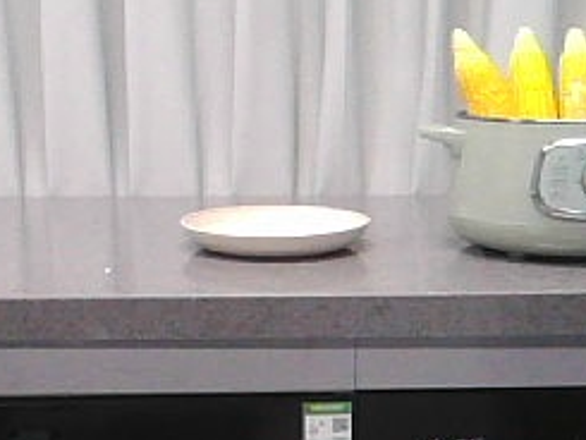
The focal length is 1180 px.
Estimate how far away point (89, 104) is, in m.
1.566
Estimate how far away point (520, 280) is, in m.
1.040
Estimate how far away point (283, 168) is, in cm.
159.9
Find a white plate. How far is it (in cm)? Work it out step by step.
Position in the image: (343, 228)
Edges: (187, 231), (362, 231)
Size in the image = 362 − 187 = 175 px
Physical size ≈ 17.0 cm
Distance from the camera = focal length × physical size ÷ size in the image = 1180 × 17.0 ÷ 175 = 114.6 cm
